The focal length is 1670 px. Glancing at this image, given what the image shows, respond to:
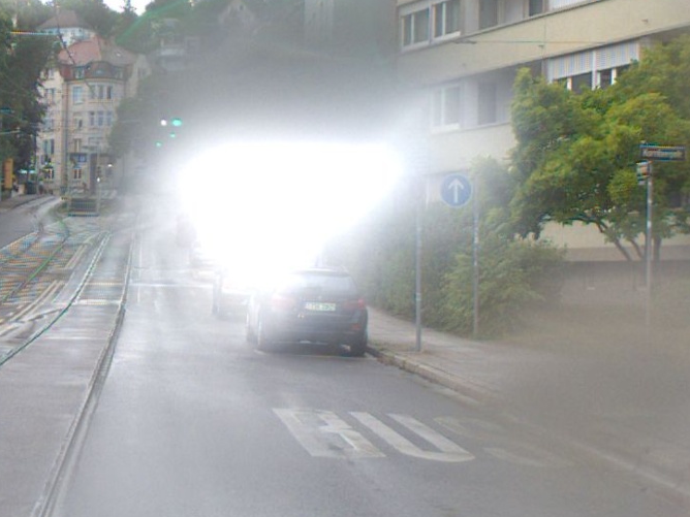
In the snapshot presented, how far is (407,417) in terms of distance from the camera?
16261mm

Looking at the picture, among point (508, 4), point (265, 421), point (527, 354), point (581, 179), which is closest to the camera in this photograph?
point (265, 421)

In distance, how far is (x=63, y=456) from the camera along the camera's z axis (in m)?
12.2

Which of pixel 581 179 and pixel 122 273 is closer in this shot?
pixel 581 179

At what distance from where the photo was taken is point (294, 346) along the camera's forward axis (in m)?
27.9

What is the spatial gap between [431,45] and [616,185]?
20075 mm

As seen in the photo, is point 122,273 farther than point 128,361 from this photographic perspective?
Yes

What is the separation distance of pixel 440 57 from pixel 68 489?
4431 centimetres

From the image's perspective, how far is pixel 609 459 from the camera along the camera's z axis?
14333 mm

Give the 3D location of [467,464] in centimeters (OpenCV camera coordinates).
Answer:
(90, 147, 1269)

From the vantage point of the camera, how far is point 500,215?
3794 centimetres

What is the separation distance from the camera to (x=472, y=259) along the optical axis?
33531mm

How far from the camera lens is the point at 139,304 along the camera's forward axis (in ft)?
139

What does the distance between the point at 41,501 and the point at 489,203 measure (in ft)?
96.8

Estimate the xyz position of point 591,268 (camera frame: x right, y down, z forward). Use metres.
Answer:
(6.80, 0.26, 48.01)

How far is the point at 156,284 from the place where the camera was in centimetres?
5222

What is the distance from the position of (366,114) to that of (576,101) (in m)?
19.6

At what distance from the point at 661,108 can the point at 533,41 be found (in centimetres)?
1362

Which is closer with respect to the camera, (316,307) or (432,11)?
(316,307)

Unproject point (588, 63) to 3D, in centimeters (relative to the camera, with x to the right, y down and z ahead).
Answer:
(654, -508, 4677)

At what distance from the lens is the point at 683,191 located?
36.4 meters

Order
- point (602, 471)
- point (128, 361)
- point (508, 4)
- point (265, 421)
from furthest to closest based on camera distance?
point (508, 4), point (128, 361), point (265, 421), point (602, 471)

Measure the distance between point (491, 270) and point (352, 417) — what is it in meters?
16.6
